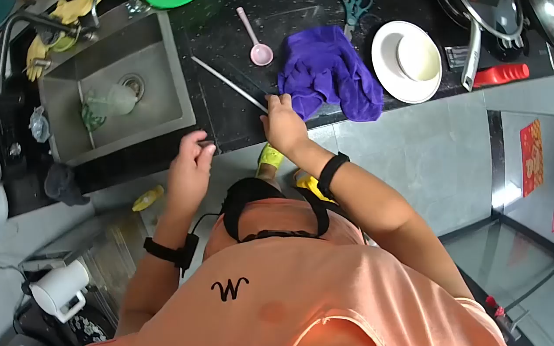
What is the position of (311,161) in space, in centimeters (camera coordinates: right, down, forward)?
(5.9, -1.9, 44.7)

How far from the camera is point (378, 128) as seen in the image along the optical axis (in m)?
1.462

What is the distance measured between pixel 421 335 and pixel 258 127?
0.538 metres

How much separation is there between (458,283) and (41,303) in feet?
3.789

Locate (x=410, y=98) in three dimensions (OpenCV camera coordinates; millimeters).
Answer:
(324, -176, 570)

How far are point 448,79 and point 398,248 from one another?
0.536 meters

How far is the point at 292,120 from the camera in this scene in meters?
0.490

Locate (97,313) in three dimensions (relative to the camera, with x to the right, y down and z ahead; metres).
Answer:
(-0.738, 0.608, 0.833)

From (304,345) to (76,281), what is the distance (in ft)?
3.594

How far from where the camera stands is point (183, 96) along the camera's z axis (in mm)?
604

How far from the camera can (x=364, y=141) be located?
1.498 metres

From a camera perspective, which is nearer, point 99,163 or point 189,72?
point 189,72

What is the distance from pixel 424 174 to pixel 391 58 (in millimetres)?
1186

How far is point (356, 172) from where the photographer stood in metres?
0.417

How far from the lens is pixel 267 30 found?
576mm

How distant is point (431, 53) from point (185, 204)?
2.158ft

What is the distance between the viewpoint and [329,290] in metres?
0.222

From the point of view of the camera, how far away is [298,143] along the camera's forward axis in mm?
466

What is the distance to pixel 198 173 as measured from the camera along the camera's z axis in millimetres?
445
